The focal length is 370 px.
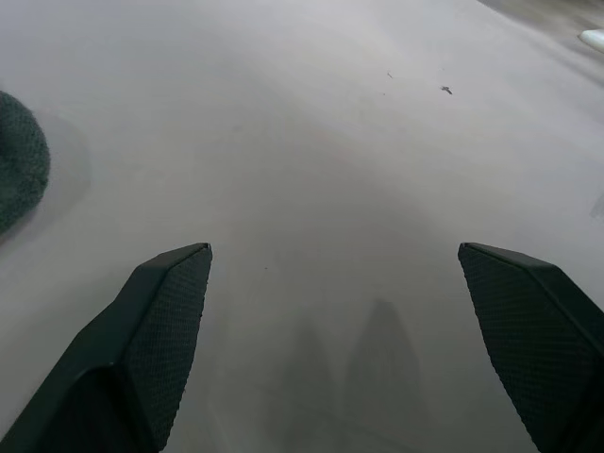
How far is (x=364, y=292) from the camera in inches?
4.73

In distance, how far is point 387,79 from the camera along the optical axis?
0.703ft

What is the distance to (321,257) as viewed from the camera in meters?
0.126

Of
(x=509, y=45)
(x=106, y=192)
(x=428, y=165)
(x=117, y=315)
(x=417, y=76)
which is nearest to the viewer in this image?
(x=117, y=315)

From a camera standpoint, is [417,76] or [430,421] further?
[417,76]

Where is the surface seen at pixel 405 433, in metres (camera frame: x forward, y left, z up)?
(0.094, -0.026, -0.053)

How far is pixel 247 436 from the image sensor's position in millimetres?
87

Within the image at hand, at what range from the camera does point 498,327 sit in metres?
0.082

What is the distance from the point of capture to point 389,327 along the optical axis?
11.4 centimetres

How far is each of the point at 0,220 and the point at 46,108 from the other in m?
0.057

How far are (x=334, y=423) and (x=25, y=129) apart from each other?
5.52 inches

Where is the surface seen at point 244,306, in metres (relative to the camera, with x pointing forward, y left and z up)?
(0.108, 0.016, -0.023)

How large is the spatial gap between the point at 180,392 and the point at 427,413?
0.211 feet

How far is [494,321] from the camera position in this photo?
0.083 meters

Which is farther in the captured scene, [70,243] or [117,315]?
[70,243]

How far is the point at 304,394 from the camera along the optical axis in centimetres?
9.6

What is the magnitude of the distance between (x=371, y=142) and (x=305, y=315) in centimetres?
9.6

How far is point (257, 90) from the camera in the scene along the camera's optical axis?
182 mm

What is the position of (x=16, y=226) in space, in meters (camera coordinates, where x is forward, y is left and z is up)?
(0.111, 0.086, 0.000)

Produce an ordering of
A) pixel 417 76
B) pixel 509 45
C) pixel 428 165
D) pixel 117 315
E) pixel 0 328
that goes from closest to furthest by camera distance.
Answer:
pixel 117 315
pixel 0 328
pixel 428 165
pixel 417 76
pixel 509 45

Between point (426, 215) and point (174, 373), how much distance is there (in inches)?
4.36

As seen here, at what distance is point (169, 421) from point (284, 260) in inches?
2.40
